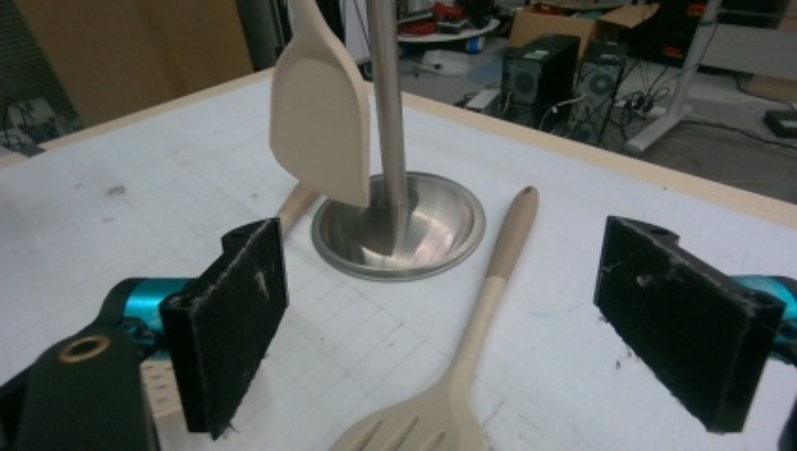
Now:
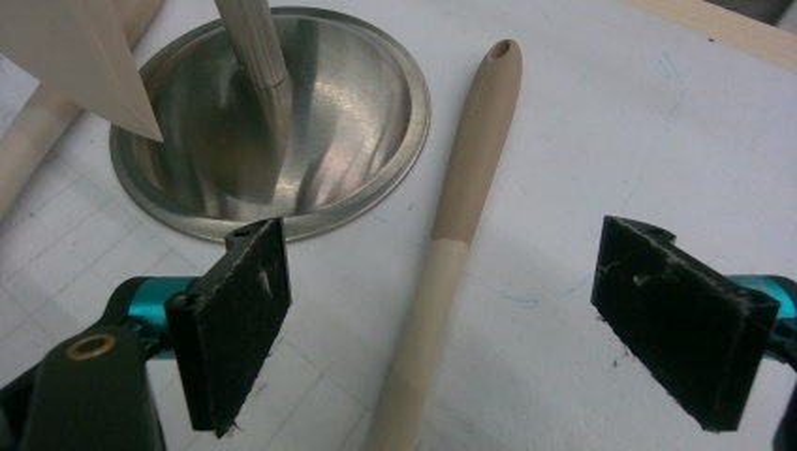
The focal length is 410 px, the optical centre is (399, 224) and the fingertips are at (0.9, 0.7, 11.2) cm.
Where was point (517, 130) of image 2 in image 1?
[538, 232]
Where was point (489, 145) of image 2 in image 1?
[518, 234]
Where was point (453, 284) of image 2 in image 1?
[497, 301]
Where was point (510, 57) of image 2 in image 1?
[531, 193]
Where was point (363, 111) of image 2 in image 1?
[447, 221]
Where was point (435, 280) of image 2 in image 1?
[486, 296]
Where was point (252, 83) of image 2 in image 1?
[389, 203]
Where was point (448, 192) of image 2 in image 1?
[494, 256]
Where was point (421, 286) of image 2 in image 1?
[479, 300]
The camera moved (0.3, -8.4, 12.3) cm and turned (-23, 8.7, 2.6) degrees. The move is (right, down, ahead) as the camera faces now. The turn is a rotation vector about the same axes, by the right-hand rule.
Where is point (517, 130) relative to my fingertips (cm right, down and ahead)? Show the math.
In image 1: (538, 232)
Lens distortion: small
Corrected for the turn = (538, 232) rotated by (23, -8.7, -2.6) degrees = (475, 57)
Shift in y = 57 - 130 = -73 px
Pixels from centre = 57 - 224 = -167 px
Depth = (focal length × move down - pixels from centre × move ahead) / shift = (410 × (-8.4) - (-167) × 12.3) / (-73) = (-3444 - (-2054.1)) / (-73) = -1389.9 / (-73) = 19.0 cm
Right of the camera = (x - centre x) × depth / focal length = (517 - 399) × 19.0 / 410 = 5.5 cm
Down from the camera = (y - centre y) × depth / focal length = (130 - 224) × 19.0 / 410 = -4.4 cm
Offset = (right, down, depth) - fingertips = (5.5, -4.4, 19.0) - (0.9, 0.7, 11.2) = (4.6, -5.1, 7.8) cm
Is that point where the fingertips would close? no
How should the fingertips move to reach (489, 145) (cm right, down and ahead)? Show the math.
In image 1: (518, 234)
Lens distortion: small
Corrected for the turn = (518, 234) rotated by (23, -8.7, -2.6) degrees = (455, 60)
Shift in y = 60 - 145 = -85 px
Pixels from centre = 60 - 224 = -164 px
Depth = (focal length × move down - pixels from centre × move ahead) / shift = (410 × (-8.4) - (-164) × 12.3) / (-85) = (-3444 - (-2017.2)) / (-85) = -1426.8 / (-85) = 16.8 cm
Right of the camera = (x - centre x) × depth / focal length = (489 - 399) × 16.8 / 410 = 3.7 cm
Down from the camera = (y - centre y) × depth / focal length = (145 - 224) × 16.8 / 410 = -3.2 cm
Offset = (right, down, depth) - fingertips = (3.7, -3.2, 16.8) - (0.9, 0.7, 11.2) = (2.8, -3.9, 5.6) cm
Is that point where the fingertips would close? no
